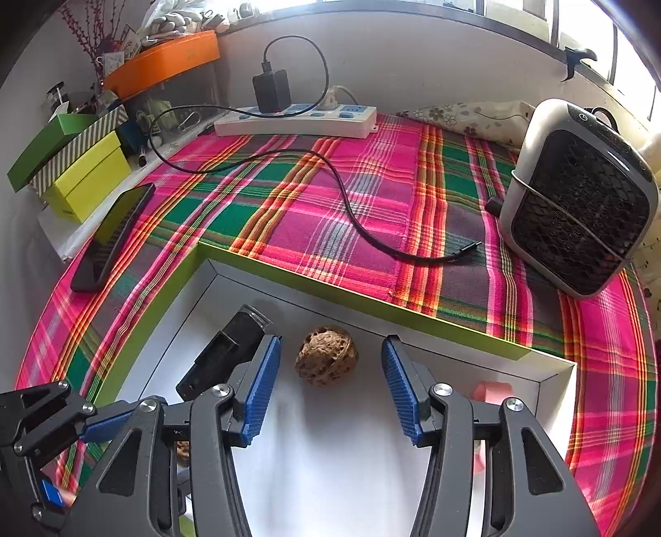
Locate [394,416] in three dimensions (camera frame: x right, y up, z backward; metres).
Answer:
(0.034, -0.071, -0.113)

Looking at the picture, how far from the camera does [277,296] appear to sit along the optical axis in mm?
156

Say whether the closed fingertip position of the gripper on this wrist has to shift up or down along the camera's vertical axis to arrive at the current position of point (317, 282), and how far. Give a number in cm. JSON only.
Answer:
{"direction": "up", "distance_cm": 3.4}

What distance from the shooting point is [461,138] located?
0.30m

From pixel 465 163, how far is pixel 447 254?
164mm

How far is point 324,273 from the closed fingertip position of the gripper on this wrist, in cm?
5.5

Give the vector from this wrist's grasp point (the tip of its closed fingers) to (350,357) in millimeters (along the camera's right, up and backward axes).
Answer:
(9, -1, 15)

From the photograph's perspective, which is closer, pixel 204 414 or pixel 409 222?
pixel 204 414

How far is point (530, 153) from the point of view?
0.11 m

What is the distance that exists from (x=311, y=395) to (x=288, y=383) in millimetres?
14

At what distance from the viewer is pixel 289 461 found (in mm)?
103

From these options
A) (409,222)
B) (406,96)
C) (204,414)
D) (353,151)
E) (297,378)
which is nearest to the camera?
(204,414)

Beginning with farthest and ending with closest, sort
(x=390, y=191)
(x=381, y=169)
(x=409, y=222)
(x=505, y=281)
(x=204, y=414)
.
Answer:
(x=381, y=169), (x=390, y=191), (x=409, y=222), (x=505, y=281), (x=204, y=414)

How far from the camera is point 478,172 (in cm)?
24.1

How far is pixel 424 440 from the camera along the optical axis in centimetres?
6.2

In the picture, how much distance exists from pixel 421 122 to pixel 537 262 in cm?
29.3

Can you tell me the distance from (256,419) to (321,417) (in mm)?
52

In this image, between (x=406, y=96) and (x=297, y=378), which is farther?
(x=406, y=96)

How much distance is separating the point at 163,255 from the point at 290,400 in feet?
0.56

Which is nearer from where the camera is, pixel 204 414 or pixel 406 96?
pixel 204 414

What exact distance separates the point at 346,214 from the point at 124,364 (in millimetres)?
194

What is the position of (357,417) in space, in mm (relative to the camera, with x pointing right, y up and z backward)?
(15, -72, -115)

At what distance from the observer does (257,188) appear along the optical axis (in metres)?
0.23

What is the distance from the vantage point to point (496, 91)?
0.846 feet

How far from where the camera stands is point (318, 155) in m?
0.25

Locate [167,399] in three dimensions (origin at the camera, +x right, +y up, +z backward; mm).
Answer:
(-100, -76, -121)

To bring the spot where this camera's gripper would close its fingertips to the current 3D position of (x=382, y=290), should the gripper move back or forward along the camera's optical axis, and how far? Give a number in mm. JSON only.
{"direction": "forward", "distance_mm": 29}
